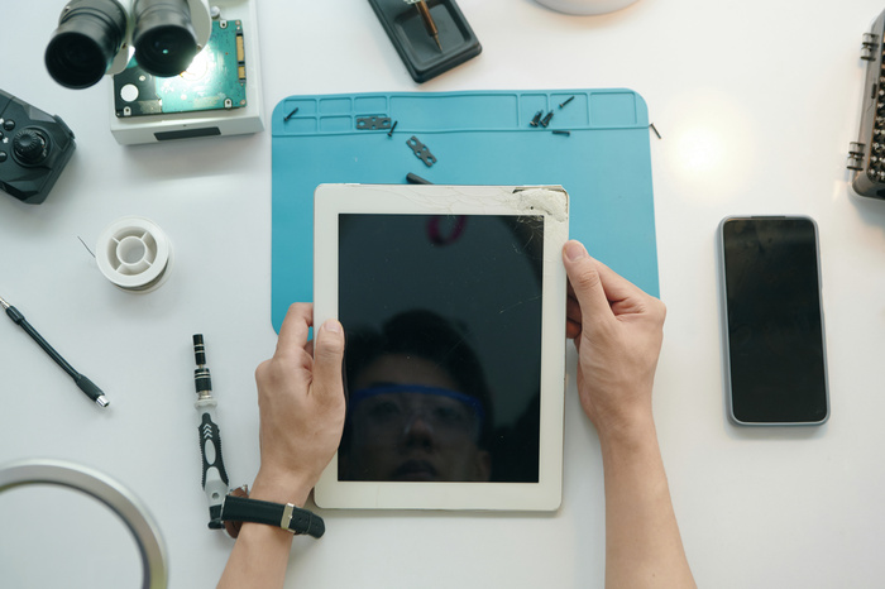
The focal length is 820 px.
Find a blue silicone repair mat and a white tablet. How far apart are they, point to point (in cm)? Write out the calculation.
Blue silicone repair mat: at (469, 158), depth ≈ 68.7 cm
White tablet: at (445, 344), depth ≈ 62.9 cm
Offset across the image ≈ 15.3 cm
Depth offset = 68.7 − 62.9 = 5.8 cm
Straight-line distance = √(offset across the image² + depth offset²) = √(15.3² + 5.8²) = 16.4 cm
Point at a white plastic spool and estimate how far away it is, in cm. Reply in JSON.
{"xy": [134, 254], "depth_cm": 66.8}
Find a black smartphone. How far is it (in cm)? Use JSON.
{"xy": [773, 320], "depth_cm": 66.1}
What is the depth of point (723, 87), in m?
0.699
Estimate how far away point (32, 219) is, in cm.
68.4
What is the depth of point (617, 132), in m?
0.691
